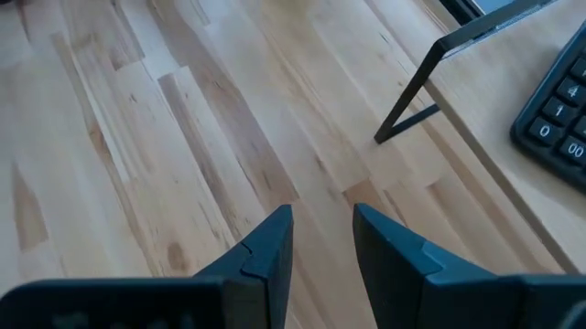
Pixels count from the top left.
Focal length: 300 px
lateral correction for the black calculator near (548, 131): right
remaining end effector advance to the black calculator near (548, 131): 0.098 m
